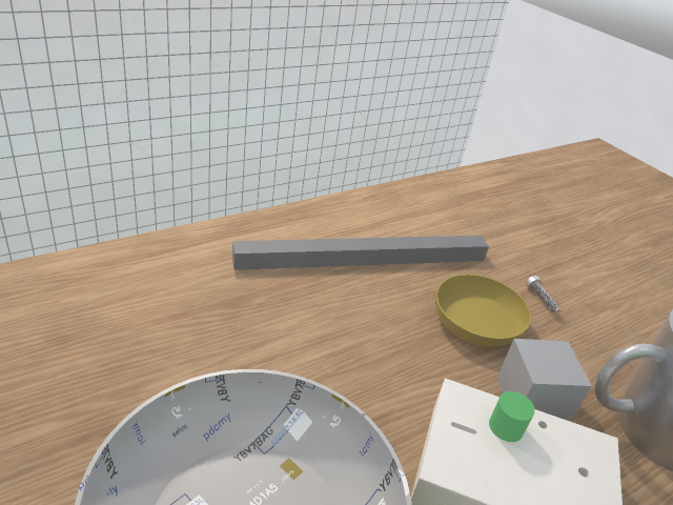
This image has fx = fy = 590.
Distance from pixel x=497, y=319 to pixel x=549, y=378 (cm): 11.5
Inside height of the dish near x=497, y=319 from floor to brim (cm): 1.7
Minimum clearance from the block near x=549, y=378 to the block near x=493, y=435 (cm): 1.2
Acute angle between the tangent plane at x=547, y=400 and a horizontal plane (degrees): 90
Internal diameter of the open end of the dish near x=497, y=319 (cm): 8.4
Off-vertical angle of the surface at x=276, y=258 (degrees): 1
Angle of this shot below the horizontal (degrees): 36
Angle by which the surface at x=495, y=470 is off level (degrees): 0
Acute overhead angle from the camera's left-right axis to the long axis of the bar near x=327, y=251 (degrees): 13
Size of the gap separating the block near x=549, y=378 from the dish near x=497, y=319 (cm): 2.4
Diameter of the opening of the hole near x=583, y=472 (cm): 0.7
